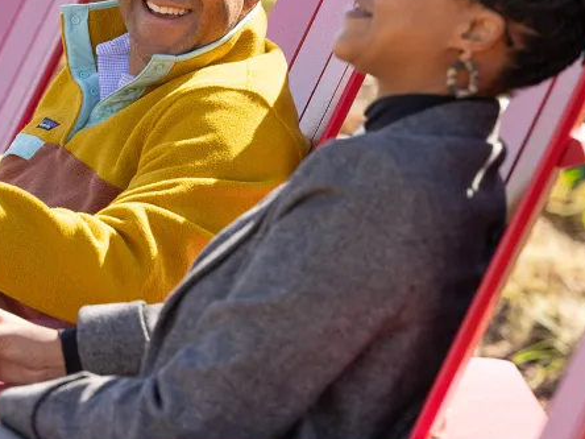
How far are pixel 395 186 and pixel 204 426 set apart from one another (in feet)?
1.06

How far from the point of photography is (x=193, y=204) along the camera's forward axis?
5.61 meters

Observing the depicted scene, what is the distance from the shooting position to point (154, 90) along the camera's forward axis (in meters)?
6.10

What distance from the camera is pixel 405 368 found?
439cm

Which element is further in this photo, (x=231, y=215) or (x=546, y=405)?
(x=546, y=405)

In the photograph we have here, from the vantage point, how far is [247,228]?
451 cm

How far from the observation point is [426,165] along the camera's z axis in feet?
14.2

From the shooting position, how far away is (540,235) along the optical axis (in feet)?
36.1

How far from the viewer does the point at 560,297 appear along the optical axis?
999cm

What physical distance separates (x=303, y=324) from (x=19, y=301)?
5.26 feet

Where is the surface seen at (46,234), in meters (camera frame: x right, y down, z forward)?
(-0.34, 0.02, 5.58)

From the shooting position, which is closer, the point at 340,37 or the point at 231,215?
the point at 340,37

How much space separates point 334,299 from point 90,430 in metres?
0.34

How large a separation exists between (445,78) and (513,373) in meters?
0.76

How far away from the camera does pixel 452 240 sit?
4.32 meters

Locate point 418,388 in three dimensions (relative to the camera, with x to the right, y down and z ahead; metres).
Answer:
(0.14, 0.18, 4.45)

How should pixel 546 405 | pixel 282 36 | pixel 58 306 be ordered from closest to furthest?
pixel 58 306 → pixel 282 36 → pixel 546 405

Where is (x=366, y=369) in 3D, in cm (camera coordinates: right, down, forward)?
(8, 16, 438)

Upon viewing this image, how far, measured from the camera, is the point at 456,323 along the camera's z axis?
4.40 meters

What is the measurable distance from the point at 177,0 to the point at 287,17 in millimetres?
913

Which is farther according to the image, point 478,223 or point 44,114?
point 44,114

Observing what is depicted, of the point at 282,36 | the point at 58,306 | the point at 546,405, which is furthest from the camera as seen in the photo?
the point at 546,405

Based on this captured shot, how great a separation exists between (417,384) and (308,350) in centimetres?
24
